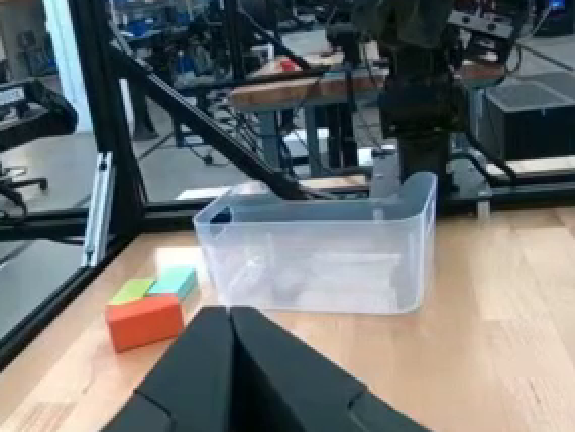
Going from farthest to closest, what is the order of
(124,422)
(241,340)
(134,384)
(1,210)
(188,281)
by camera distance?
(1,210) > (188,281) > (134,384) > (241,340) > (124,422)

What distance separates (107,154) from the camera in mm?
777

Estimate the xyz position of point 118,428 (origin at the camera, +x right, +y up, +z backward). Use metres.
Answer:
(-0.017, -0.021, -0.063)

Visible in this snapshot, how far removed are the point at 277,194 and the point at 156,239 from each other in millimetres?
160

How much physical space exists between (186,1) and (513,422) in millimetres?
5266

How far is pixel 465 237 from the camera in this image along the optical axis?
0.68 metres

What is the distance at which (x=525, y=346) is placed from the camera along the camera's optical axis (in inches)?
18.81

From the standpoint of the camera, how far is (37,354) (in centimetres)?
53.2

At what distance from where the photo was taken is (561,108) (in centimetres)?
247.5

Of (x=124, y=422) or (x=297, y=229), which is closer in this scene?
(x=124, y=422)

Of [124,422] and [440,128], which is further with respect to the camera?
[440,128]

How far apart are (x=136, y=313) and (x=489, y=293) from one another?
286mm

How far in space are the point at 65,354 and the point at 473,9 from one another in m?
0.45

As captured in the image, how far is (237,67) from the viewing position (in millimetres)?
2206

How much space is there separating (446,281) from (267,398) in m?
0.53

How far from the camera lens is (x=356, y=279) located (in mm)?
545

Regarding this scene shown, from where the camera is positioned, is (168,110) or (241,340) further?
(168,110)

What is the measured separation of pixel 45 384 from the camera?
0.48 m

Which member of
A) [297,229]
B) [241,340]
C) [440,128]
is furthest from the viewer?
[440,128]

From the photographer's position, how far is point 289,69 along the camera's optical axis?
2.18 metres

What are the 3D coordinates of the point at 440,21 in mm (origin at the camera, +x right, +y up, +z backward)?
(118, 154, -544)

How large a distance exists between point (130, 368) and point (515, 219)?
1.397 ft

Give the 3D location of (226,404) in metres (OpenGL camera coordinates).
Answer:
(-0.007, -0.021, -0.071)
